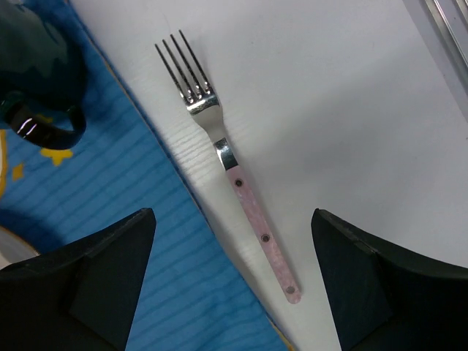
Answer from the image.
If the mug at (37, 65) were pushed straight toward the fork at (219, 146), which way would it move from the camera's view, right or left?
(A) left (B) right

B

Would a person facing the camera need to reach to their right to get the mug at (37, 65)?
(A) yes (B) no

A

